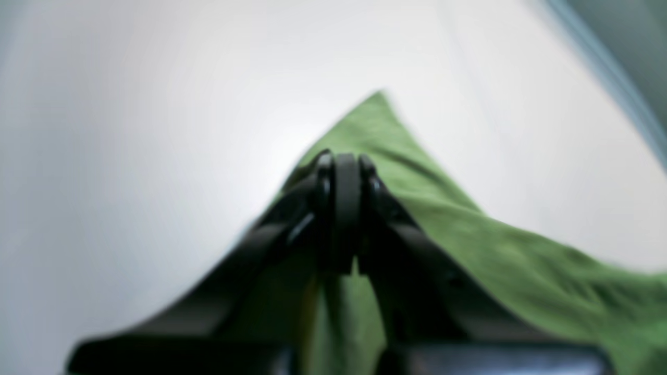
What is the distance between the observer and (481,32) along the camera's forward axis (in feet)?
1.14

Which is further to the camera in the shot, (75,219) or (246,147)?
(246,147)

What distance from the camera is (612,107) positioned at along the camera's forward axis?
1.442ft

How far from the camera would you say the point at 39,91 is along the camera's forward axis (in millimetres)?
150

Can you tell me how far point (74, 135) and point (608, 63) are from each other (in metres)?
0.71

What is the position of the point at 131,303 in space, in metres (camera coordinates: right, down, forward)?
(-0.104, 0.056, 0.140)

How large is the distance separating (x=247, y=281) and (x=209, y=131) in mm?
149

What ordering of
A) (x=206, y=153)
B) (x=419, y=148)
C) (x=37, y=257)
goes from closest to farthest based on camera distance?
(x=37, y=257), (x=206, y=153), (x=419, y=148)

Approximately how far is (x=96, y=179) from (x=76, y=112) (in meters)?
0.04

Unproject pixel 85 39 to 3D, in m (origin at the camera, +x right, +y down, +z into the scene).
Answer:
(-0.153, -0.091, 0.167)

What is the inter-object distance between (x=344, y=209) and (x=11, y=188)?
164mm

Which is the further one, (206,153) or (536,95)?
(536,95)

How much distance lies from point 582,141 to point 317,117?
0.36 m

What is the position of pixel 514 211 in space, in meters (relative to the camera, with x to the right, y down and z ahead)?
(0.167, 0.020, 0.268)

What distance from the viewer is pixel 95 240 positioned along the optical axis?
0.463ft

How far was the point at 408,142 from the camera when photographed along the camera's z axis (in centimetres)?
24.3

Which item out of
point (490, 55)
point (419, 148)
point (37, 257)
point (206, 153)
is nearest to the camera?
point (37, 257)

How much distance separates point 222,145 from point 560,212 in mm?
332

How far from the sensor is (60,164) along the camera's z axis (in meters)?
0.14

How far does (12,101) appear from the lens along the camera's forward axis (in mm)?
144

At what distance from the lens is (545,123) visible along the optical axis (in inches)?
13.35

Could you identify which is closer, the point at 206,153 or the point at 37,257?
the point at 37,257

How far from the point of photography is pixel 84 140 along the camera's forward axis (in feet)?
0.50
